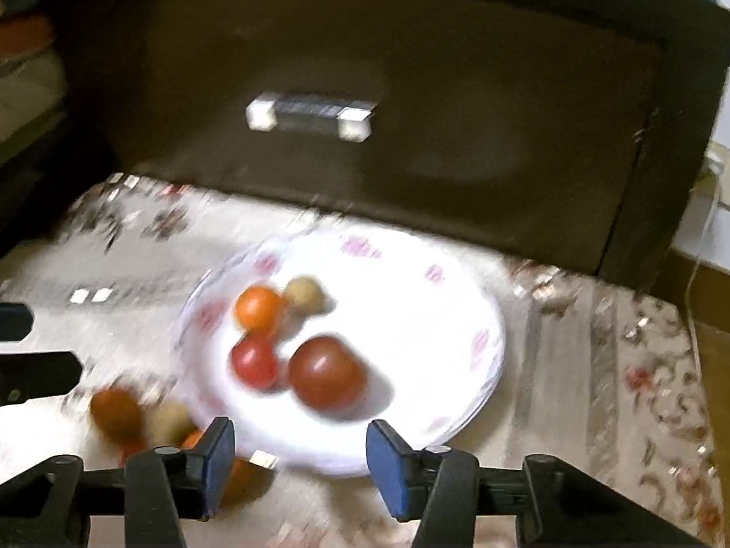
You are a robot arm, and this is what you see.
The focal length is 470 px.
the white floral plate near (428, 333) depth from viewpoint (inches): 10.7
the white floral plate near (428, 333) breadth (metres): 0.172
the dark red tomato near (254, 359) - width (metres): 0.024
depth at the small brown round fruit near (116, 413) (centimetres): 23.2
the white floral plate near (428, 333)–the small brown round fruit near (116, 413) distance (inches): 7.1
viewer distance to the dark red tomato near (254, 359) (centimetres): 24.5
